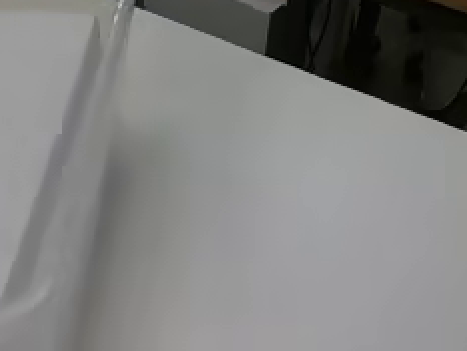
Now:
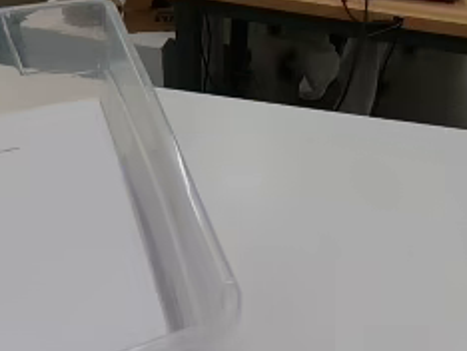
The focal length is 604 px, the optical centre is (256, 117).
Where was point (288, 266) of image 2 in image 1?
[282, 272]
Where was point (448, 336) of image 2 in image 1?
out of view
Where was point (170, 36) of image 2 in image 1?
[284, 3]
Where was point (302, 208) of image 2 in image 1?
[327, 209]
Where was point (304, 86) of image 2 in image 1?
[428, 91]
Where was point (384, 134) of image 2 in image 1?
[465, 149]
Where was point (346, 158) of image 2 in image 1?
[405, 165]
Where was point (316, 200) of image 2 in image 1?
[347, 204]
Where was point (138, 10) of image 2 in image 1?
out of view
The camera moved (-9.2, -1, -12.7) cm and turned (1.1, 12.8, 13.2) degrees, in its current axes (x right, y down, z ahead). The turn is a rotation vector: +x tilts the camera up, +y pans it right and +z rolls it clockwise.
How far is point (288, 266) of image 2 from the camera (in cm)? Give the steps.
Same point in image 1: (282, 272)
Lens distortion: small
Corrected for the turn = (282, 272) rotated by (-1.1, -12.8, -13.2) degrees = (184, 291)
Shift in x = 184 − 288 = -104 px
Pixels from centre = 184 − 256 = -72 px
Depth = (focal length × move right − pixels from centre × move ahead) ÷ shift = (604 × (-9.2) − (-72) × (-12.7)) ÷ (-104) = (-5556.8 − 914.4) ÷ (-104) = -6471.2 ÷ (-104) = 62.2 cm
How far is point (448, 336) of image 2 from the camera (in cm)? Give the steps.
Same point in image 1: out of view, so can't triangulate
Estimated depth ≈ 56.2 cm
